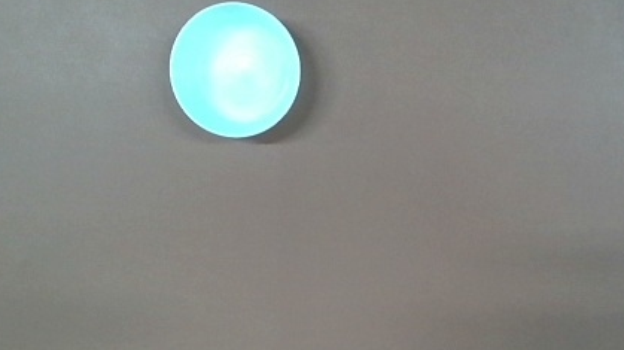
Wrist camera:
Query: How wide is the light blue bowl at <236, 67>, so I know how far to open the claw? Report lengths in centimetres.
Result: About 12.2 cm across.
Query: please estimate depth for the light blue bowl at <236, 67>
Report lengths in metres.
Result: 0.554 m, roughly.
